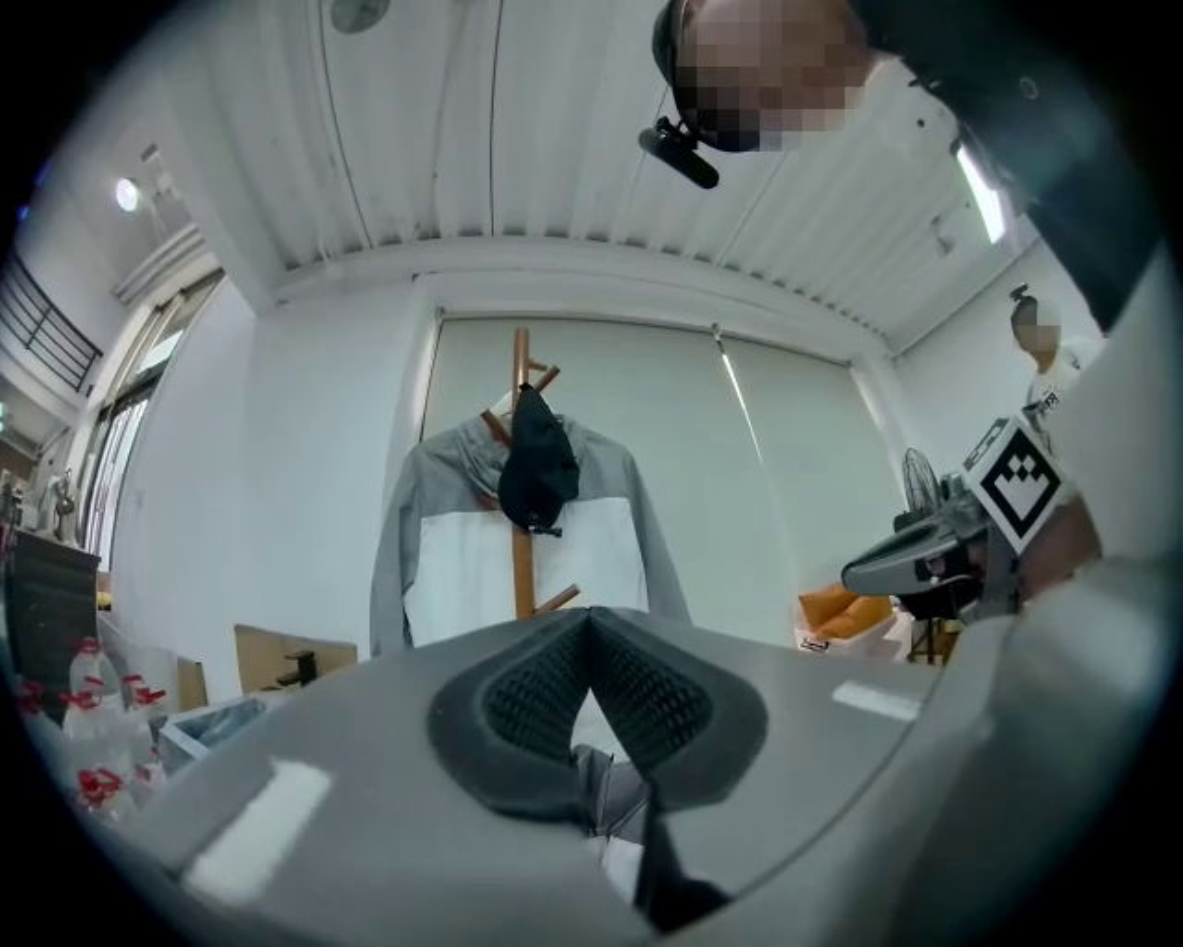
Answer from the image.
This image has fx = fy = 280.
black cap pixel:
538,472
